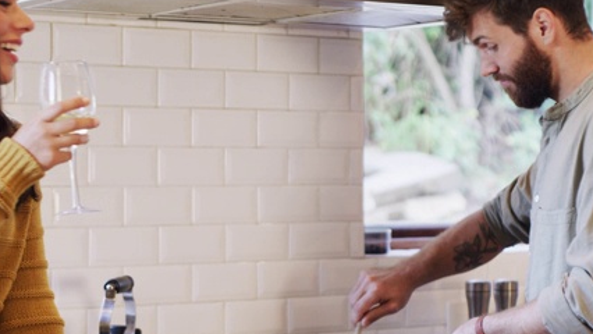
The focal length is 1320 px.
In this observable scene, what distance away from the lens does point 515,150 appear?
444 cm

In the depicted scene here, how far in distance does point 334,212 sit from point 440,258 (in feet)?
1.65

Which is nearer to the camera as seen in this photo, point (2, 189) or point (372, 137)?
point (2, 189)

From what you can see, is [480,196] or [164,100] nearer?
[164,100]

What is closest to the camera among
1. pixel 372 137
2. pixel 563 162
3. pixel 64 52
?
pixel 563 162

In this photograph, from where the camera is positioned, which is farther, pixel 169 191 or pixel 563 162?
pixel 169 191

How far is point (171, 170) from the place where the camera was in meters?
3.57

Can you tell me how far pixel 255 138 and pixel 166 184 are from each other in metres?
0.30

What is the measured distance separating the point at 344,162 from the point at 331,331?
49 cm

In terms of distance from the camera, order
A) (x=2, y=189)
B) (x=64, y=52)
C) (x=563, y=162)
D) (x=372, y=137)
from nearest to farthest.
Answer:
1. (x=2, y=189)
2. (x=563, y=162)
3. (x=64, y=52)
4. (x=372, y=137)

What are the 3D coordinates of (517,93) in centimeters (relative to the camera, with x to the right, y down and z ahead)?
(48, -16, 289)

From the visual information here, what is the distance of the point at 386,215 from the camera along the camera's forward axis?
4.20m

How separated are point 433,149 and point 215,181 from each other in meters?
0.95

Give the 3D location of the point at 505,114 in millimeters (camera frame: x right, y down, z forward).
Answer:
(700, -174, 4427)

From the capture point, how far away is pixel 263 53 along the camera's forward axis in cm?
373

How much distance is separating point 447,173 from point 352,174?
1.85 ft

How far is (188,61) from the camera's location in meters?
3.60

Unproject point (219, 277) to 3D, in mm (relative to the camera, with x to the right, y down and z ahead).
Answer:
(-213, 306, 3654)

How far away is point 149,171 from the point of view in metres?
3.53

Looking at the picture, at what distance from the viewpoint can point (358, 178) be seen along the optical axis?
389 centimetres

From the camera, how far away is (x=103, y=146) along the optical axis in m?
3.46

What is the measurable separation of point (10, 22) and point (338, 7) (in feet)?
3.57

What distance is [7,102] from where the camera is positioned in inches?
131
